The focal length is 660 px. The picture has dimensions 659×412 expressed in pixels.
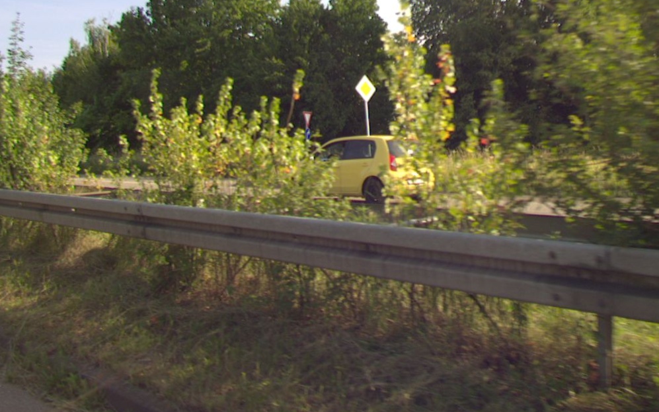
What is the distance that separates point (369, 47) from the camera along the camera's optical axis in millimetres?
38276

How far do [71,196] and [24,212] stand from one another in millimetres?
489

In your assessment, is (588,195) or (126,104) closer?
(588,195)

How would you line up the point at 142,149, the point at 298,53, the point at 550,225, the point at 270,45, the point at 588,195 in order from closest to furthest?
1. the point at 588,195
2. the point at 550,225
3. the point at 142,149
4. the point at 298,53
5. the point at 270,45

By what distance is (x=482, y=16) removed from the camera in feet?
118

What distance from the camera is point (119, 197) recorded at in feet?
23.8

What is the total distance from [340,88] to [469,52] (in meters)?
8.23

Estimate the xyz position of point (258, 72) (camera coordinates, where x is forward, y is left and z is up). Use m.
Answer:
(36.52, 3.85, 7.22)

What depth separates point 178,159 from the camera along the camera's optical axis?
576 centimetres

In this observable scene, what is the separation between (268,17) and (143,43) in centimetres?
917

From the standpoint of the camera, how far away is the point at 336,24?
36.8 m

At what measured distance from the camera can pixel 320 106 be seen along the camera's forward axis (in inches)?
1417

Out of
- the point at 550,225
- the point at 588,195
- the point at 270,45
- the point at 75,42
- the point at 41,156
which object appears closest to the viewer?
the point at 588,195

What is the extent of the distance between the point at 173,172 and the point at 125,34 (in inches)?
1605

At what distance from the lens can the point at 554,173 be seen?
127 inches

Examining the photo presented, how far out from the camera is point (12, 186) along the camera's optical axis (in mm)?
8416

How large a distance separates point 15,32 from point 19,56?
339mm

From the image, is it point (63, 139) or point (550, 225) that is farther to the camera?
point (63, 139)

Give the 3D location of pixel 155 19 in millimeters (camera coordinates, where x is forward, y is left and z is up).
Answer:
(43615, 11318, 11961)

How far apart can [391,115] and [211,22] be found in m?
12.5

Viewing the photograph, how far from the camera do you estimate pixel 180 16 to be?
43.3m

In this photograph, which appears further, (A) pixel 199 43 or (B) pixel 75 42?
(B) pixel 75 42

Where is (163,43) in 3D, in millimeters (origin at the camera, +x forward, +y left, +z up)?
(43044, 10623, 10217)
